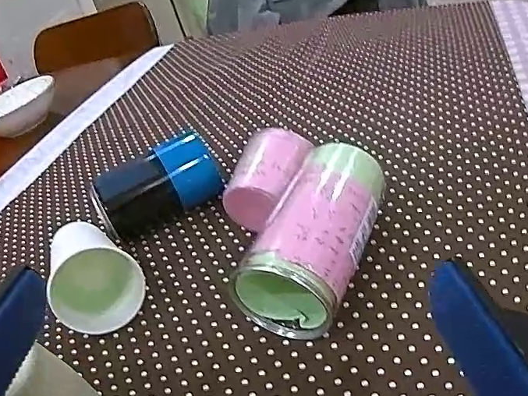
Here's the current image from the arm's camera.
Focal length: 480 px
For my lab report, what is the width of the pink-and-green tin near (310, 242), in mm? 63 mm
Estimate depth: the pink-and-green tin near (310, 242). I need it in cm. 28 cm
